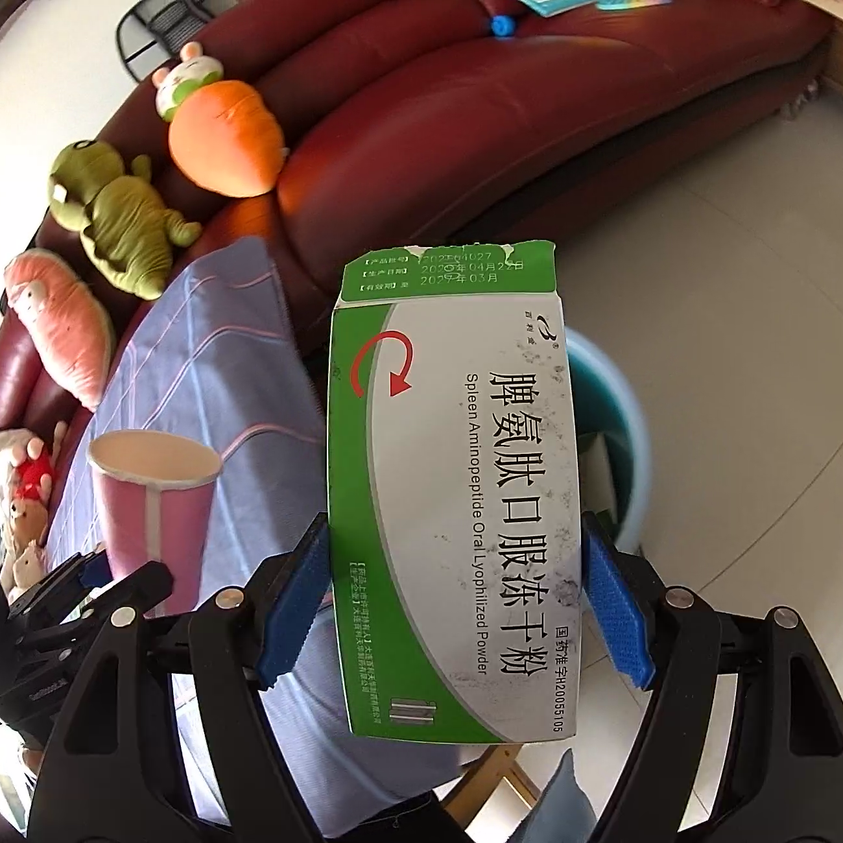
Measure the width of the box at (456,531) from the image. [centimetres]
7.0 centimetres
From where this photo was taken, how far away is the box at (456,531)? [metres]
0.105 metres
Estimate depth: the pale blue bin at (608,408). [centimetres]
26.1 centimetres
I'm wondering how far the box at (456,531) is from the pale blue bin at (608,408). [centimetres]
19.1 centimetres
